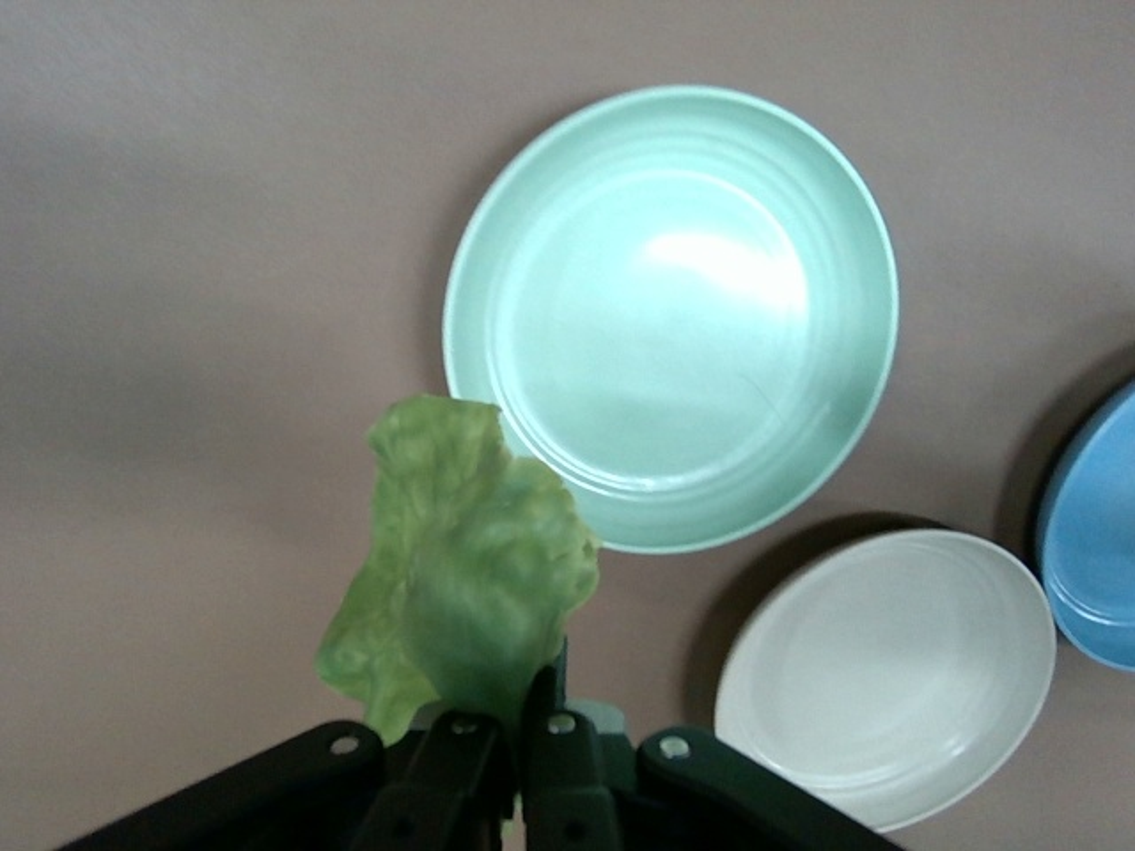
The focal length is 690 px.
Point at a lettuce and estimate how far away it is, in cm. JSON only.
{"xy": [483, 559], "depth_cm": 12.6}
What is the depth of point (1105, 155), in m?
0.321
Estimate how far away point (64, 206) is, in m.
0.265
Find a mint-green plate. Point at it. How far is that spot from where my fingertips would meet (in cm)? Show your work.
Where the fingertips would meet: pixel (529, 692), depth: about 16.4 cm
Mint-green plate: pixel (671, 300), depth: about 30.5 cm
Forward = object depth - fingertip depth = 30.5 - 16.4 = 14.1 cm
Right of the fingertips: about 5.4 cm
Down from the fingertips: about -12.1 cm
Straight-line distance = sqrt(forward^2 + right^2 + down^2) = sqrt(14.1^2 + 5.4^2 + (-12.1)^2) = 19.3 cm
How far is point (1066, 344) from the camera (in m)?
0.348
